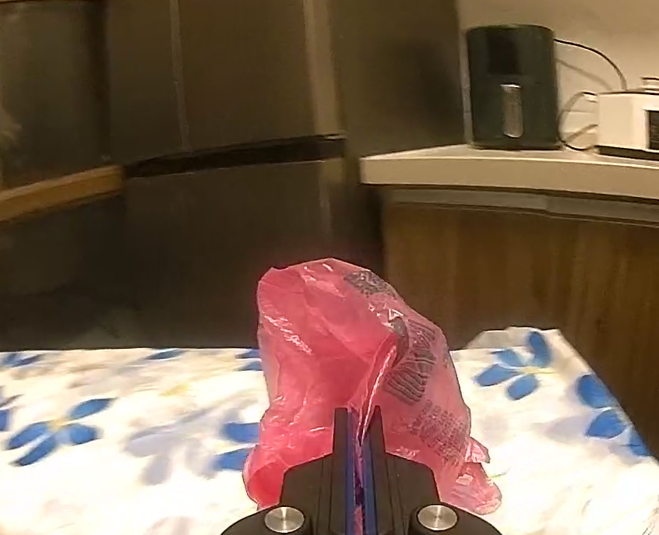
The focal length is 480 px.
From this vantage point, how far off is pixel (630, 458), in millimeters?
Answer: 260 mm.
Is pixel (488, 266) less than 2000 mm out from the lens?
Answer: Yes.
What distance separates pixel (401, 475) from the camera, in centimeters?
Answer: 9.6 cm.
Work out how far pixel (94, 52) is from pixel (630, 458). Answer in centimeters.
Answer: 149.3 cm.
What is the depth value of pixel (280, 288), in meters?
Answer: 0.165 m.
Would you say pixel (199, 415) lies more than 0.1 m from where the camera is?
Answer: Yes.
